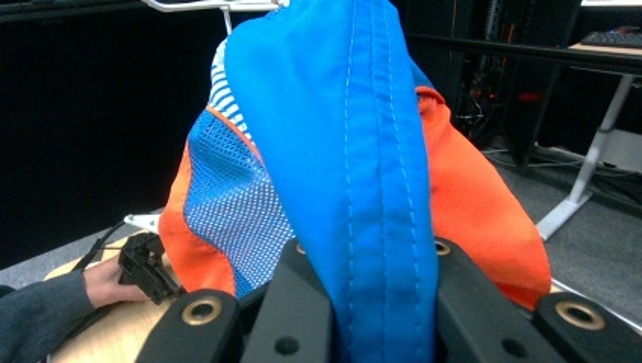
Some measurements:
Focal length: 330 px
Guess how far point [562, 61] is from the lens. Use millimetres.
909 mm.
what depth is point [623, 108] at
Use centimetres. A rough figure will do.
138 cm.
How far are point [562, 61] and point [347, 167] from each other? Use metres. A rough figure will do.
1.12 m.
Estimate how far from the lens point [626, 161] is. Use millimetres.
1367 mm.
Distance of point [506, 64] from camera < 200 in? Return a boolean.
True
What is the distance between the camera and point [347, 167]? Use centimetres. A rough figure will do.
7 cm.
